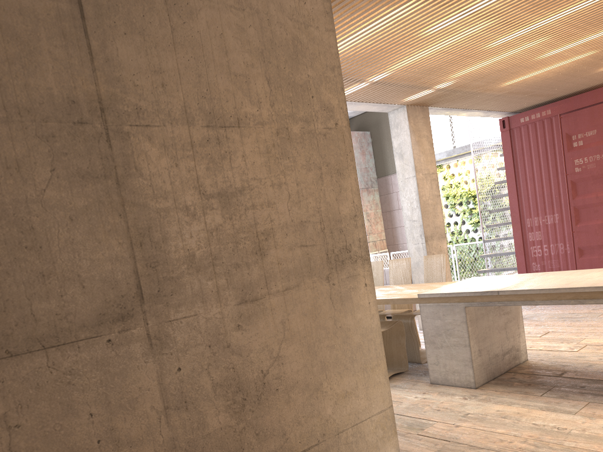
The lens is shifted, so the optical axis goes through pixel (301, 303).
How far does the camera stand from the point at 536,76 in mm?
6909

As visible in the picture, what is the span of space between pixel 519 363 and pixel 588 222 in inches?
178

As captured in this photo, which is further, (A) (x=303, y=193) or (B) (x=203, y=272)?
(A) (x=303, y=193)

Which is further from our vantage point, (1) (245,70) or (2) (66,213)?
(1) (245,70)

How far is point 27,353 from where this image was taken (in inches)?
85.3

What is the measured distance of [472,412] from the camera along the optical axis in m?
4.23

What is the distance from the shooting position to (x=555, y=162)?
8.74 m

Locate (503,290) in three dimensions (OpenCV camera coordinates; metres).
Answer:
(1.71, -0.11, 4.37)

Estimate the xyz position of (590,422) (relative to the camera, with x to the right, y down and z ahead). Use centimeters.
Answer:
(205, 84, 367)

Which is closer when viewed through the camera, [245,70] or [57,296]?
[57,296]

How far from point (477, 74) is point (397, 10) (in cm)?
266

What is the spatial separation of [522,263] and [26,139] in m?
9.00

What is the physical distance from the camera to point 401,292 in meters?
5.67

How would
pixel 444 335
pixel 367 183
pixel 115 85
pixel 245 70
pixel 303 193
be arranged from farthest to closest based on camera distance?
pixel 367 183, pixel 444 335, pixel 303 193, pixel 245 70, pixel 115 85

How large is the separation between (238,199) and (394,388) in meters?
3.04

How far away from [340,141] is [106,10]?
1533 millimetres

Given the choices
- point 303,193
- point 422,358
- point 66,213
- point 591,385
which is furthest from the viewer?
point 422,358

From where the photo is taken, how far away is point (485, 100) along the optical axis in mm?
7867

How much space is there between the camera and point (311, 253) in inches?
125

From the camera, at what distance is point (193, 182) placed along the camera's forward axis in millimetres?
2678

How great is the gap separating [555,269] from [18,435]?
29.6ft

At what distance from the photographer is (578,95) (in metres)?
8.25

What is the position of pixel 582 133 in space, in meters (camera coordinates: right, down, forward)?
(4.53, -2.74, 8.32)
